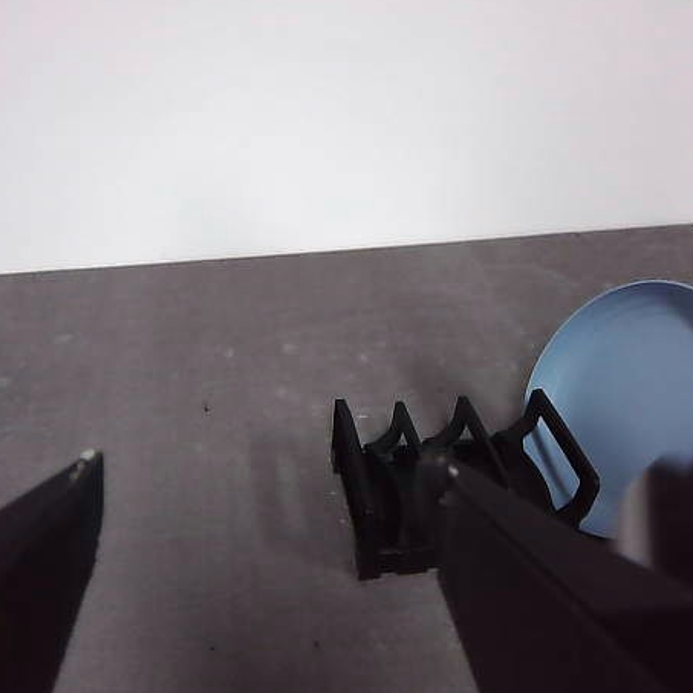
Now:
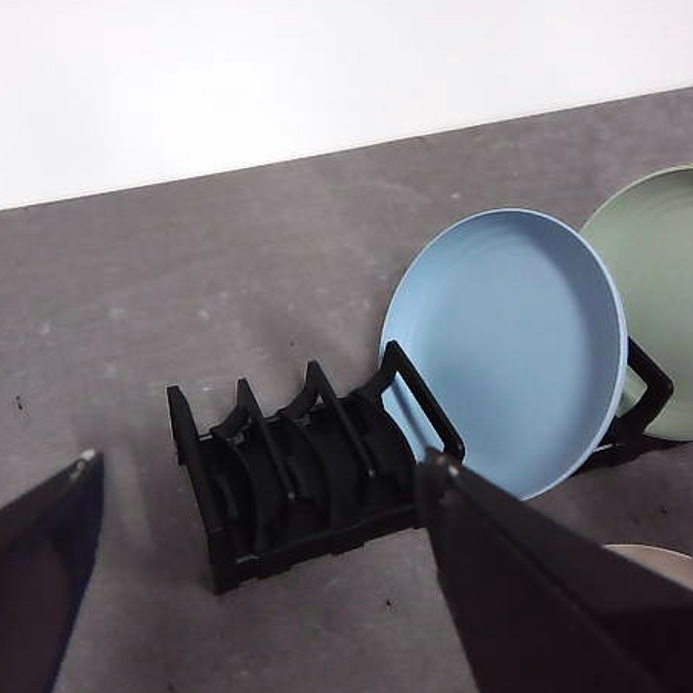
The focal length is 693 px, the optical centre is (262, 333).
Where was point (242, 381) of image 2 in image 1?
[399, 404]
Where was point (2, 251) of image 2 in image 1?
[199, 291]
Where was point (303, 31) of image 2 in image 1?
[475, 131]
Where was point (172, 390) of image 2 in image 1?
[339, 403]
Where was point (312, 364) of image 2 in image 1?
[462, 399]
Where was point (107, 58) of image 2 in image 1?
[307, 143]
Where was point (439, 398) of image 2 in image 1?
[578, 447]
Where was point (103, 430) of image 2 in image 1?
[272, 436]
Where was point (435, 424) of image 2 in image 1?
[572, 462]
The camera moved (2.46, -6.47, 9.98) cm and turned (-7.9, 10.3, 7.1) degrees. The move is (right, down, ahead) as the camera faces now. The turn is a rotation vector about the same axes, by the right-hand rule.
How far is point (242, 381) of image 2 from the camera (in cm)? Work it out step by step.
In image 1: (399, 404)
Lens distortion: small
Without the rotation = (399, 404) rotated by (7.9, -10.3, -7.1) degrees = (274, 298)
Parallax in y = 298 − 381 = -83 px
Pixels from centre = 298 − 333 = -35 px
Depth = (focal length × move down − pixels from centre × move ahead) / parallax = (693 × (-6.47) − (-35) × 9.98) / (-83) = (-4483.71 − (-349.3)) / (-83) = -4134.41 / (-83) = 49.8 cm
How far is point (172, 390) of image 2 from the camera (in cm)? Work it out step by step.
In image 1: (339, 403)
Lens distortion: small
Without the rotation = (339, 403) rotated by (7.9, -10.3, -7.1) degrees = (216, 305)
Parallax in y = 305 − 390 = -85 px
Pixels from centre = 305 − 333 = -28 px
Depth = (focal length × move down − pixels from centre × move ahead) / parallax = (693 × (-6.47) − (-28) × 9.98) / (-85) = (-4483.71 − (-279.44)) / (-85) = -4204.27 / (-85) = 49.5 cm
